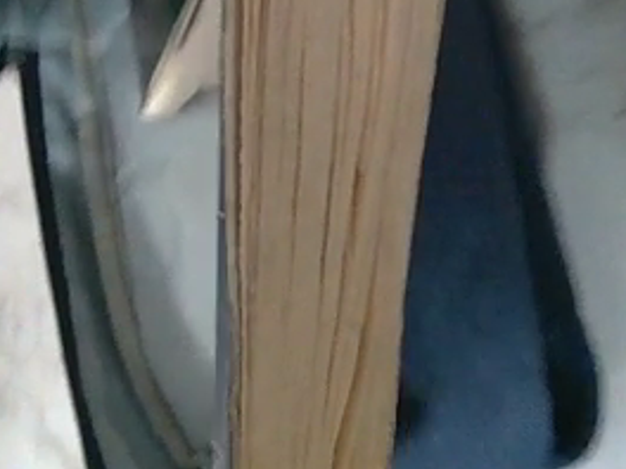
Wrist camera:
The real-world distance between the surface at (x=8, y=465) and the surface at (x=534, y=46) is approximately 22 in.
The real-world distance between the surface at (x=285, y=377) and the surface at (x=551, y=335) is approximately 8 in.
Checking the surface at (x=551, y=335) against the surface at (x=285, y=377), the one with less depth is the surface at (x=285, y=377).
The distance between the lens and the surface at (x=314, y=39) is 2 in.
